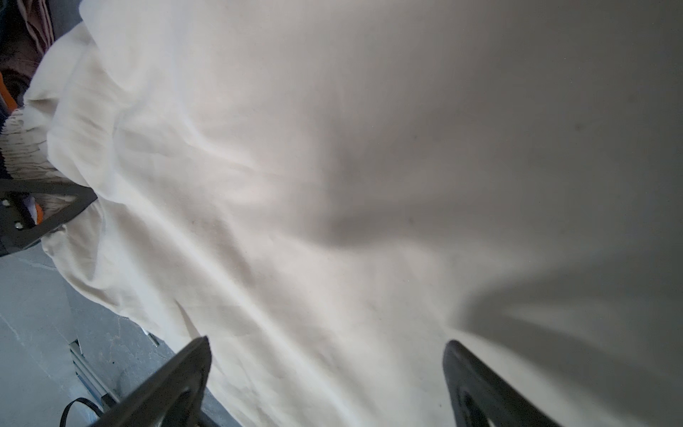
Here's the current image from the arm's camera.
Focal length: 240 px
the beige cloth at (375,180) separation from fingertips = 72 mm
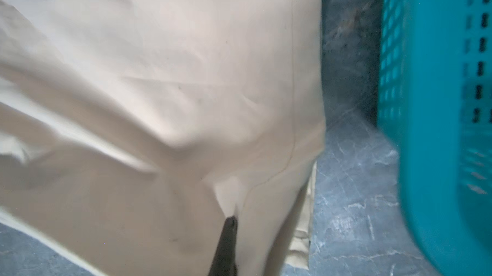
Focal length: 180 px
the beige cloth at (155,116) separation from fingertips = 118 mm
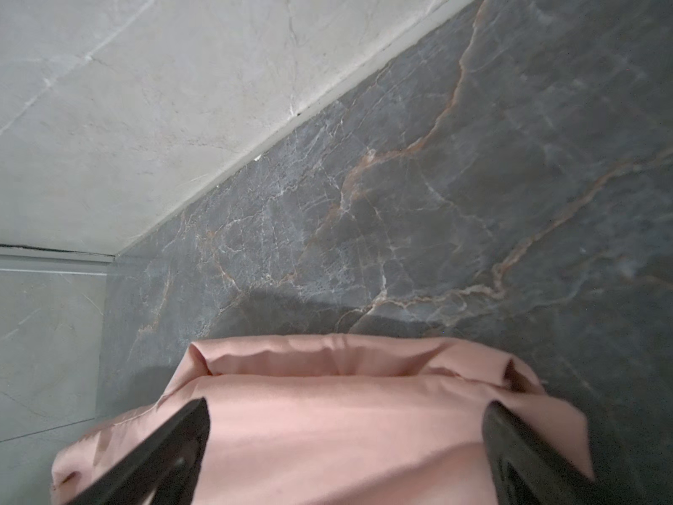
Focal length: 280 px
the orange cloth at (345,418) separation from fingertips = 29 mm
